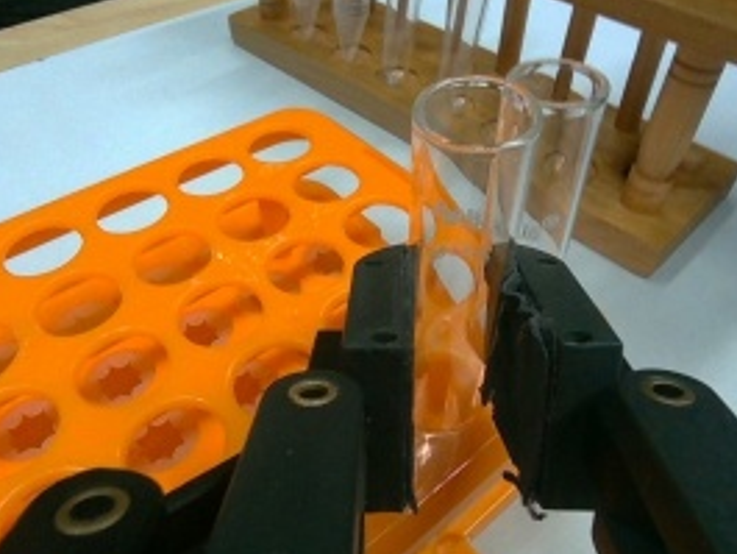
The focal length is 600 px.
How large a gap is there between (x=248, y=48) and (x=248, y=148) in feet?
0.517

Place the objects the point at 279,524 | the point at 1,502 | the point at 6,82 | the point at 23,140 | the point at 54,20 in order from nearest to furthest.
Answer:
the point at 279,524 → the point at 1,502 → the point at 23,140 → the point at 6,82 → the point at 54,20

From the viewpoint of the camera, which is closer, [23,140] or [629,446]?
[629,446]

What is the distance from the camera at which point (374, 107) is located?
0.259m

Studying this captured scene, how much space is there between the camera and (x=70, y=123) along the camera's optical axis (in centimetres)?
26.7

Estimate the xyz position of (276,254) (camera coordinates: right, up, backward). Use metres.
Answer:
(-0.021, 0.005, -0.143)

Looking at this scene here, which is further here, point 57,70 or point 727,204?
point 57,70

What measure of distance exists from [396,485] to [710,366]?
13.7 cm

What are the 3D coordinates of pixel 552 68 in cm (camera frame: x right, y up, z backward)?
(2.6, 2.9, -8.2)

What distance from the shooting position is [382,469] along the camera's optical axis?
0.266 ft

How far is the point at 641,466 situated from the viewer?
63 millimetres

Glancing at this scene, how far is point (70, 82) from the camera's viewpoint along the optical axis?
0.292m

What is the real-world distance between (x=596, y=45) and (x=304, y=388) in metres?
0.302

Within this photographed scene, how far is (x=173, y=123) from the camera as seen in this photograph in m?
0.266

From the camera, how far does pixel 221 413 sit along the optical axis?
0.114 meters

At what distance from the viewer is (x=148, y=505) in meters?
0.060

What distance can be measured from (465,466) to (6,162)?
23.6 centimetres
